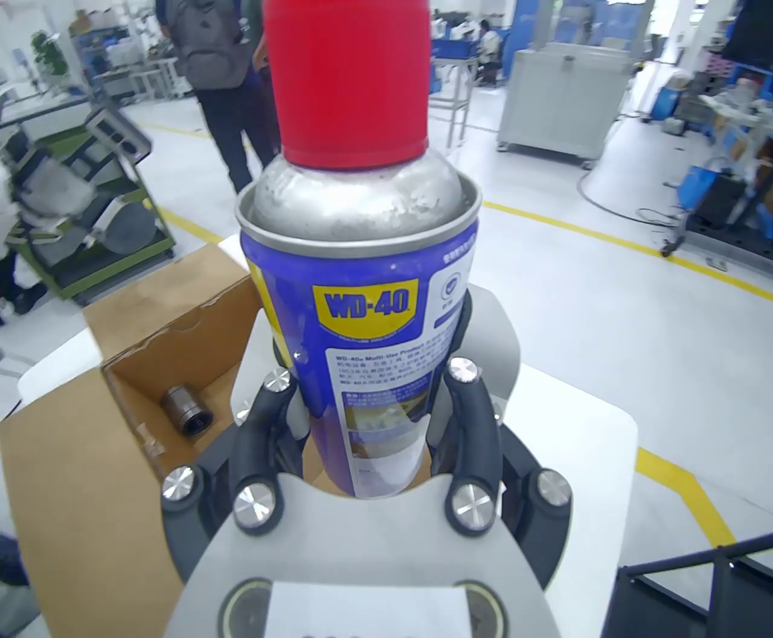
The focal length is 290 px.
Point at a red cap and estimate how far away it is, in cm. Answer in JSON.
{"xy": [350, 65], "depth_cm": 4.9}
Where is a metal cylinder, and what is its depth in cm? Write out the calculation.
Position in the image: (186, 411)
Endpoints: (168, 389), (202, 431)
Span in the image = sqrt((202 - 168)^2 + (431 - 389)^2) = 54 px
Physical span: about 8.1 cm
Distance from the camera = focal length * physical span / span in the image = 290 * 8.1 / 54 = 43.5 cm
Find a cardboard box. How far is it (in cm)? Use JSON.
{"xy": [87, 455], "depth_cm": 26.5}
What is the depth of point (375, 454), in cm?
10.9
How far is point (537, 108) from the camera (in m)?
2.808
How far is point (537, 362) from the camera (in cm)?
125.6
